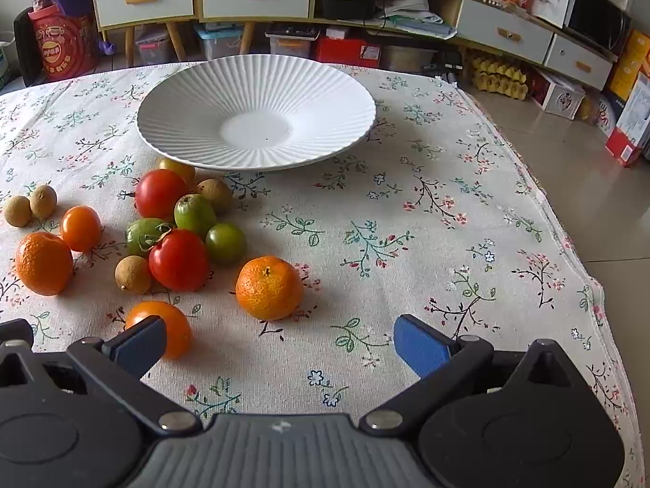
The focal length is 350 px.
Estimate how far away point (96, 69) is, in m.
1.150
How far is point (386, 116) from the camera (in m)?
0.352
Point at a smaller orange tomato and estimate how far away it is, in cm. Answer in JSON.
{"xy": [79, 225], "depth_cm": 21.1}
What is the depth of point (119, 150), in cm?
29.7
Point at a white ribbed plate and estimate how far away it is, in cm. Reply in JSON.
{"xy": [247, 113], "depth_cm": 33.8}
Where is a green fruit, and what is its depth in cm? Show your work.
Pixel: (226, 240)
Opposite edges: (226, 222), (226, 265)
Apparent size = 265 - 222 = 43 px
Physical size ≈ 2.6 cm
Distance from the camera = focal length · physical size / apparent size = 350 · 2.6 / 43 = 21.2 cm
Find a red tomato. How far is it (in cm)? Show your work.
Pixel: (179, 264)
Opposite edges: (160, 240), (202, 284)
Apparent size = √((202 - 160)² + (284 - 240)²) = 61 px
Physical size ≈ 3.6 cm
Distance from the camera = focal length · physical size / apparent size = 350 · 3.6 / 61 = 20.7 cm
